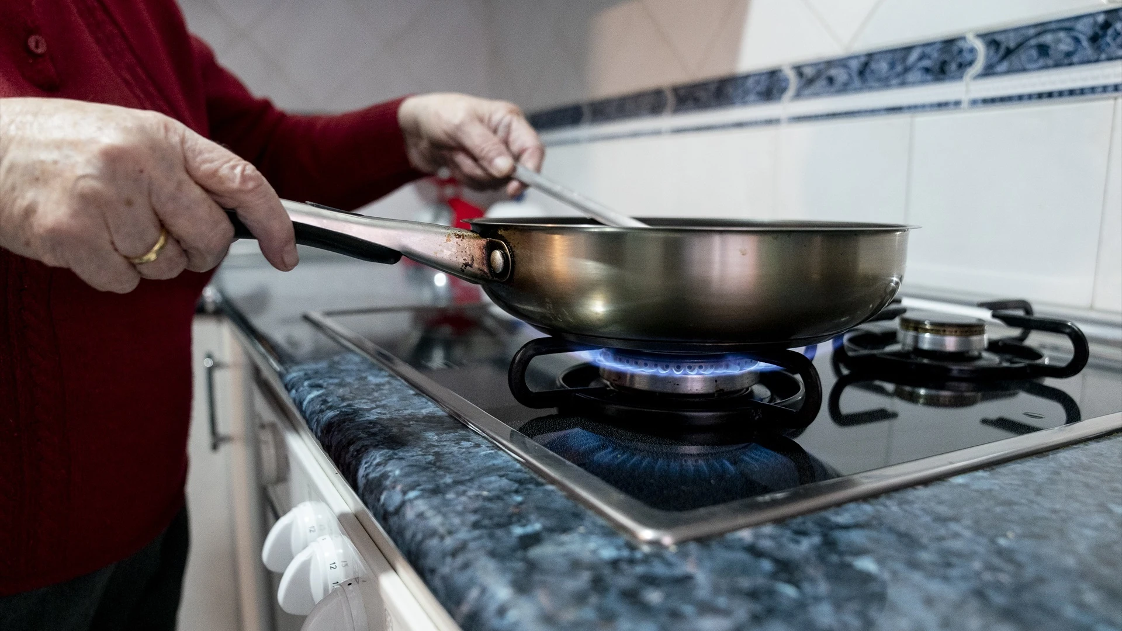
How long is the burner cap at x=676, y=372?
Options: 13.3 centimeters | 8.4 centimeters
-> 8.4 centimeters
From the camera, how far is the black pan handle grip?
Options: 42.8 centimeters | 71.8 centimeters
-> 42.8 centimeters
